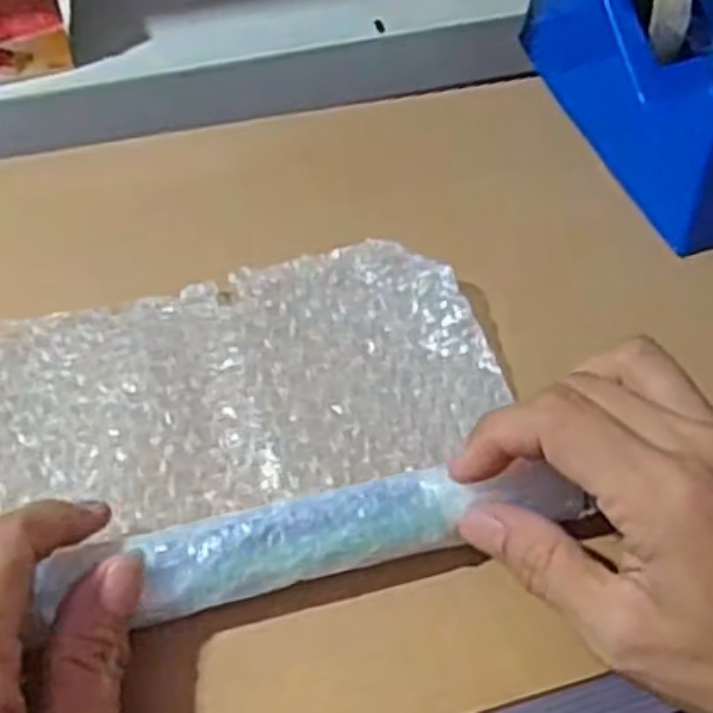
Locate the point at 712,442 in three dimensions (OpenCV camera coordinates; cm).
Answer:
(10.8, 2.6, 30.0)

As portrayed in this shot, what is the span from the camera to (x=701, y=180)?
407 millimetres

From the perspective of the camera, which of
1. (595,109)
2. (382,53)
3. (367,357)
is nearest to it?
(367,357)

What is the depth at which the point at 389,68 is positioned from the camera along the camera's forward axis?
0.587 m

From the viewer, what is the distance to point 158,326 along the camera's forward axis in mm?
408

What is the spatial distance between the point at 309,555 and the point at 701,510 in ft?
0.409

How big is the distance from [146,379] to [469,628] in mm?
152

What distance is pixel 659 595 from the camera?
0.942 feet

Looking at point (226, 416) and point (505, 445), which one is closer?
point (505, 445)

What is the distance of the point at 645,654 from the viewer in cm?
29.3

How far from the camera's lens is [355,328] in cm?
41.0

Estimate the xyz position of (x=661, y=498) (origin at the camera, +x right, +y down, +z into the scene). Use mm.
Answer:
(87, 40, 280)

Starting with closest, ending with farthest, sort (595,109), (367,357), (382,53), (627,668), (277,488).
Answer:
(627,668) < (277,488) < (367,357) < (595,109) < (382,53)

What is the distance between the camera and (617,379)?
332 millimetres

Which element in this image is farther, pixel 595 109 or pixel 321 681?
pixel 595 109

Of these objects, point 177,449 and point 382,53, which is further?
point 382,53

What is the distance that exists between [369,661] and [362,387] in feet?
0.345

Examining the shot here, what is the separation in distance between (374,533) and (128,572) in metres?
0.077

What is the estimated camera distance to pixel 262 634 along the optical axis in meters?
0.338

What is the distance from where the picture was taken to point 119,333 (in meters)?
0.408

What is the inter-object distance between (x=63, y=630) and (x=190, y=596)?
0.039 metres

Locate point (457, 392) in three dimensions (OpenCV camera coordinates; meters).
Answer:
(0.039, 0.014, 0.388)

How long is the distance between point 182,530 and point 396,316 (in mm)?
131
